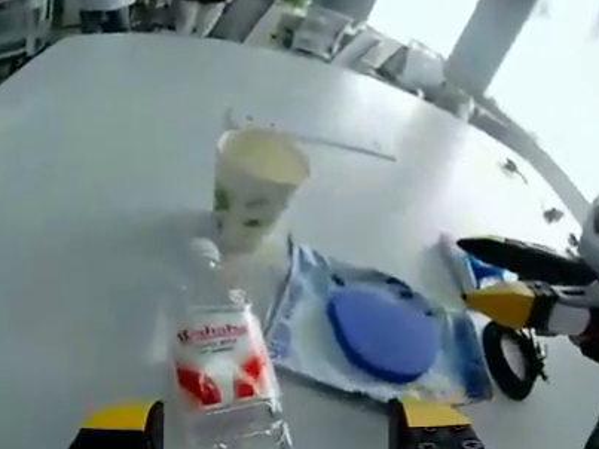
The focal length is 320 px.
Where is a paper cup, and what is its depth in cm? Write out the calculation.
Position in the image: (260, 164)
Endpoints: (214, 190), (295, 190)
Apparent size = 295 − 214 = 81 px
True size ≈ 6.0 cm
Distance = focal length × true size ÷ apparent size = 320 × 6.0 ÷ 81 = 23.7 cm
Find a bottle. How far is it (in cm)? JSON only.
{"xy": [241, 445], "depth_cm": 12.9}
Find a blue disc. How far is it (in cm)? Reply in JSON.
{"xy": [387, 335], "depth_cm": 23.9}
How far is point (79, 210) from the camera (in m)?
0.242
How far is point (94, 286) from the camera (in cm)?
20.6
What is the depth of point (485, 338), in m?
0.286
